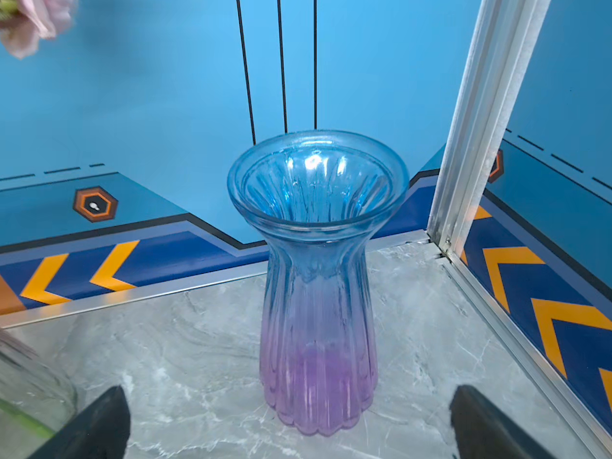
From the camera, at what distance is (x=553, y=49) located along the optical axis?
0.32 m

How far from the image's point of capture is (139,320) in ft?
1.26

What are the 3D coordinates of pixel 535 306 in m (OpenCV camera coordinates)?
(0.265, 0.083, 0.395)

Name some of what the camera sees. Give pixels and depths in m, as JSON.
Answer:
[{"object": "blue walls", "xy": [388, 34], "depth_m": 0.348}]

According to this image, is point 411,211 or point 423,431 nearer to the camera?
point 423,431

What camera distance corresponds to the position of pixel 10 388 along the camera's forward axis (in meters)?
0.23

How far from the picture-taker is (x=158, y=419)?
30.4 cm

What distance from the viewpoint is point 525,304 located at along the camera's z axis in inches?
16.07

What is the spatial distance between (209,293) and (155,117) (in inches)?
8.14

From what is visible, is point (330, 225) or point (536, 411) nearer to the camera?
point (330, 225)

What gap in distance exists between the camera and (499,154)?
1.324 ft

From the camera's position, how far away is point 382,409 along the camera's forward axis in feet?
1.02

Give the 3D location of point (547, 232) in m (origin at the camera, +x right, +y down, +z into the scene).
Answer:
(0.256, 0.002, 0.361)

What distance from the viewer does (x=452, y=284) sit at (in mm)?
419

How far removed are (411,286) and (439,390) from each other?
122 millimetres

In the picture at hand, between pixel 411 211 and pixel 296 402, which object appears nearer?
pixel 296 402

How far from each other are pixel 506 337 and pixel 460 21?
323 millimetres

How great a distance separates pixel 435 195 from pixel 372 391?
290 millimetres
